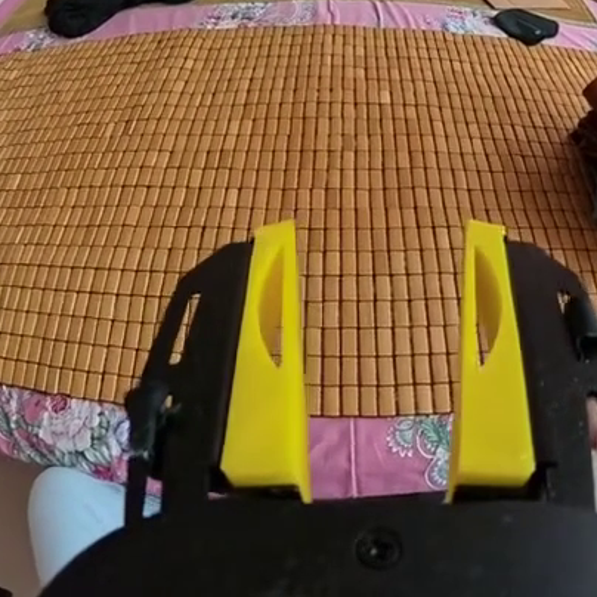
Question: I'd like the distance from the camera to point (311, 80). (in meters)
Answer: 0.841m

Question: Point (585, 256) — depth? (in meters)
Answer: 0.628m

Question: does point (308, 116) sit closer to the lens than point (98, 399) does
Answer: nope

